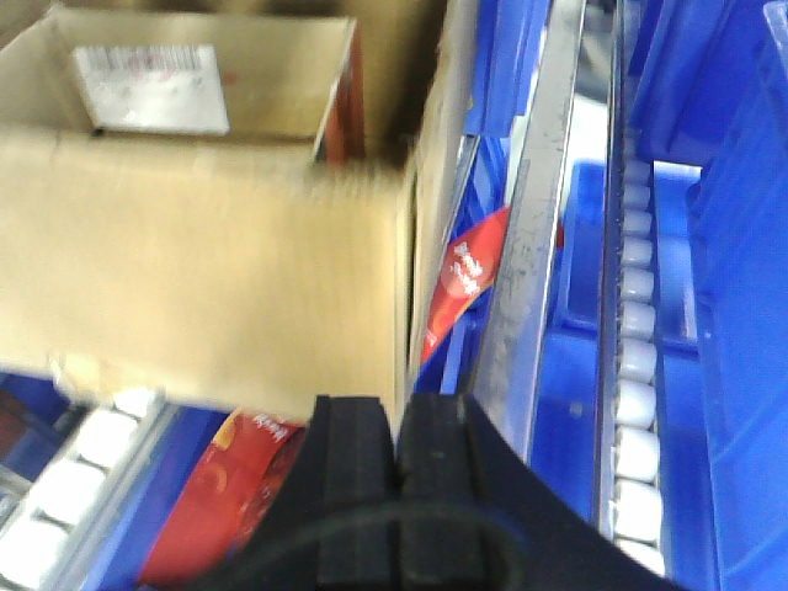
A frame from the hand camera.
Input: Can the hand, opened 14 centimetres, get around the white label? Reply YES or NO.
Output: YES
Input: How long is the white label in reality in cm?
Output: 10 centimetres
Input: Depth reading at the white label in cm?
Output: 41 centimetres
